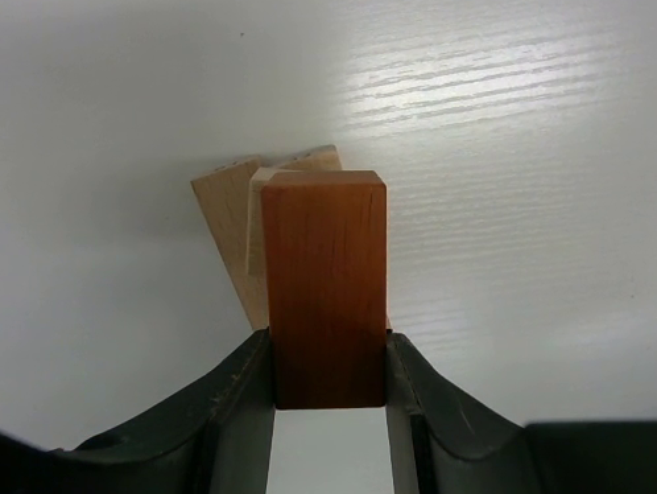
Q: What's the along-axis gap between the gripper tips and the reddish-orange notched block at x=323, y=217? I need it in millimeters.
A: 8 mm
